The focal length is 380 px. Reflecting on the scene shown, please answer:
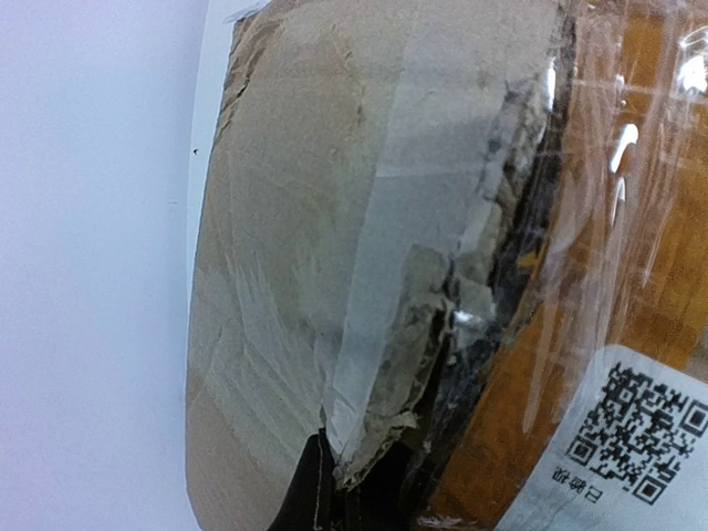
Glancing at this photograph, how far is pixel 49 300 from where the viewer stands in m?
0.305

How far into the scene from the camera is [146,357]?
0.376m

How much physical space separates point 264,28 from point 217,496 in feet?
0.608

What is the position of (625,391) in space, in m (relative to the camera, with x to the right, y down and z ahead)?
(0.035, 0.016, 0.036)

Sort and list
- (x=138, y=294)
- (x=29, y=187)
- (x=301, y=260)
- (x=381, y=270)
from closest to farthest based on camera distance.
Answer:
(x=381, y=270) < (x=301, y=260) < (x=29, y=187) < (x=138, y=294)

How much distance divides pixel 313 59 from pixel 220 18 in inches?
13.04

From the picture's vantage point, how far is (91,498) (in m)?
0.317

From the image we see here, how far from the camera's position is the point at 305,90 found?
0.265 feet

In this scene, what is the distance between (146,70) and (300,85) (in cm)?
39.1

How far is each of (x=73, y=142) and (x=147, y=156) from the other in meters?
0.088

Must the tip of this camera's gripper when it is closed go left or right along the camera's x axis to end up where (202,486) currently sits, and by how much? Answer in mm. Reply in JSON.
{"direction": "left", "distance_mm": 68}

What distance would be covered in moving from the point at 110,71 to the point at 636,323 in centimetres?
47.0

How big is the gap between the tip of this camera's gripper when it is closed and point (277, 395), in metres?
0.025

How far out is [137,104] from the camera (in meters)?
0.357

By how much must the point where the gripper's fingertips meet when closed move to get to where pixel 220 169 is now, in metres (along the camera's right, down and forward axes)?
(-0.042, -0.084, 0.031)

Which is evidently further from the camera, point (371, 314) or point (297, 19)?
point (297, 19)

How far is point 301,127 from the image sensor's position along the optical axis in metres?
0.083

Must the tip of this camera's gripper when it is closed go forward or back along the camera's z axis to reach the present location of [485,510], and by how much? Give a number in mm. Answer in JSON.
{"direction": "back", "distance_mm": 43}

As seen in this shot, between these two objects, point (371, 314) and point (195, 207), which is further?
point (195, 207)

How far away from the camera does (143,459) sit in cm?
36.7

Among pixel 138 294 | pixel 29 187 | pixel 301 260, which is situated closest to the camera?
pixel 301 260

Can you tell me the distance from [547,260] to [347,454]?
5.5 centimetres

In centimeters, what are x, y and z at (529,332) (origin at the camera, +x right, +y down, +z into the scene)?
(2.5, 1.0, 4.6)

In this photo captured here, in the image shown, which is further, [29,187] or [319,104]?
[29,187]

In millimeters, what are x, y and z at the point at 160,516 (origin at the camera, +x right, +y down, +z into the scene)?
(-238, 337, 374)

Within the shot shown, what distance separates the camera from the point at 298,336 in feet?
0.290

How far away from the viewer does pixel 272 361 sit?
102 millimetres
